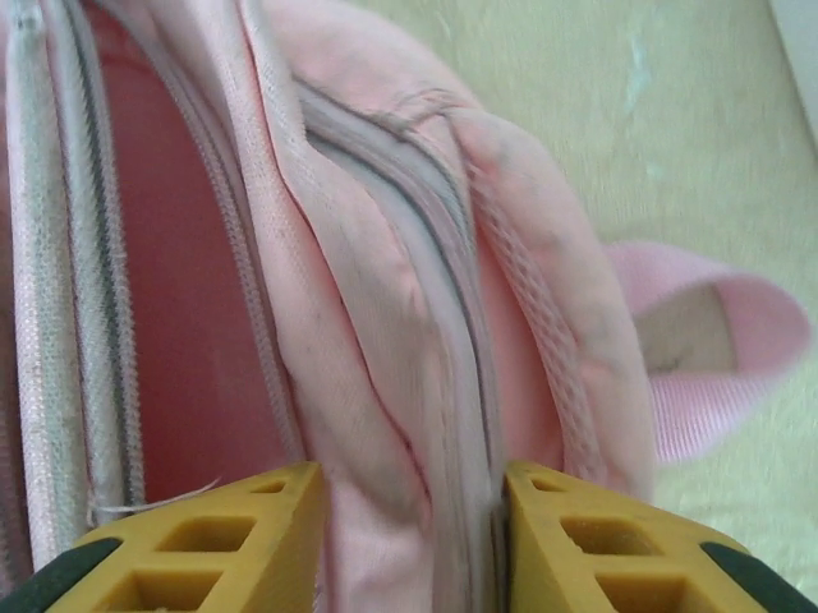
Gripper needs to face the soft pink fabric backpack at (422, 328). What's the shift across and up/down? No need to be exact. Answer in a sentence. To line the gripper up with the soft pink fabric backpack, it should move 0.00 m to the right and 0.03 m up.
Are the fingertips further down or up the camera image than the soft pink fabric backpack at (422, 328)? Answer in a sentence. The fingertips are further down in the camera image.
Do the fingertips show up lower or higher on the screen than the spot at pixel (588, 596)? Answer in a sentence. The fingertips are higher in the picture.
